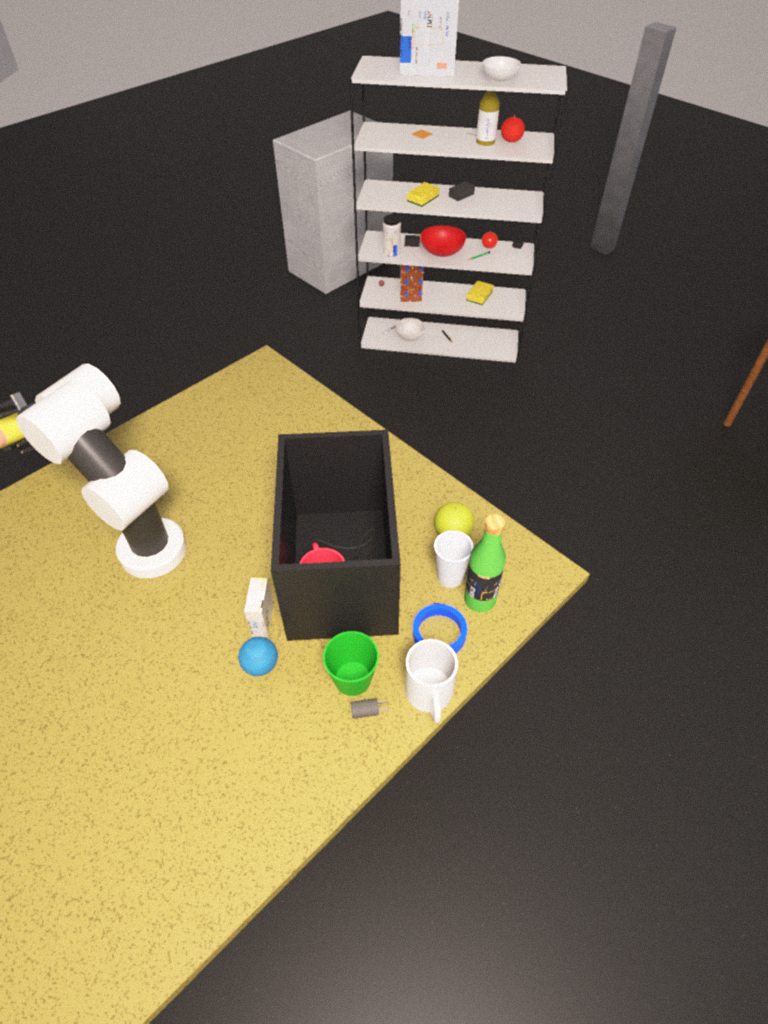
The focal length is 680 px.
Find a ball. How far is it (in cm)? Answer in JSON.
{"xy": [258, 656], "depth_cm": 111.9}
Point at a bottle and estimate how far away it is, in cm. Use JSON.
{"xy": [486, 567], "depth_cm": 113.4}
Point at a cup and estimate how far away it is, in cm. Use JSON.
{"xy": [454, 551], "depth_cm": 127.1}
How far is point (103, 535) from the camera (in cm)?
135.7
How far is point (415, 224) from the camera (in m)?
3.51
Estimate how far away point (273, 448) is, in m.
1.51
